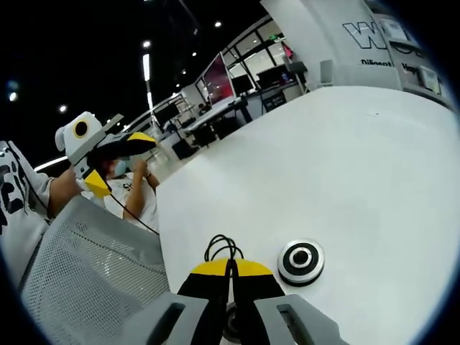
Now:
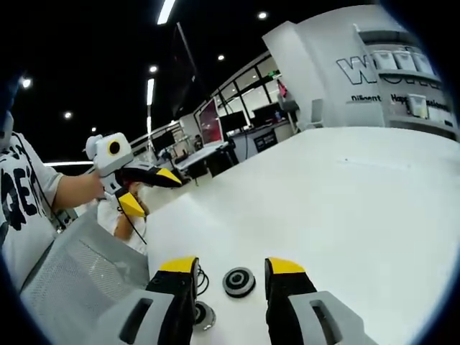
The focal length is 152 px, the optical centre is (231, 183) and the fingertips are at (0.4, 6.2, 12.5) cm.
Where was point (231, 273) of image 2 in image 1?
[289, 249]
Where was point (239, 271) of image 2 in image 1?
[303, 246]
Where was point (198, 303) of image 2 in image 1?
[233, 306]
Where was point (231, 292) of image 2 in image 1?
[291, 279]
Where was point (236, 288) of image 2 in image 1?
[299, 273]
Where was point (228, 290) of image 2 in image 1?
[288, 276]
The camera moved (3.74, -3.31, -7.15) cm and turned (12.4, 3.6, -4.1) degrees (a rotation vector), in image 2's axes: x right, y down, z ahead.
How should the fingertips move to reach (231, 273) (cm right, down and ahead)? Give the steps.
In image 1: (289, 249)
Lens distortion: too large to triangulate
Depth ≈ 17.7 cm
Right of the camera ≈ 0.0 cm
Down from the camera ≈ 11.9 cm
From the fingertips = (right, down, depth) − fingertips = (0.0, 11.9, 17.7) − (0.4, 6.2, 12.5) = (-0.4, 5.7, 5.2) cm
Would the fingertips close on that exact spot? no
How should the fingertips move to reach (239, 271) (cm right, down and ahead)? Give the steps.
In image 1: (303, 246)
Lens distortion: too large to triangulate
Depth ≈ 17.6 cm
Right of the camera ≈ 1.1 cm
Down from the camera ≈ 11.5 cm
From the fingertips = (right, down, depth) − fingertips = (1.1, 11.5, 17.6) − (0.4, 6.2, 12.5) = (0.7, 5.3, 5.1) cm
Would the fingertips close on that exact spot? no
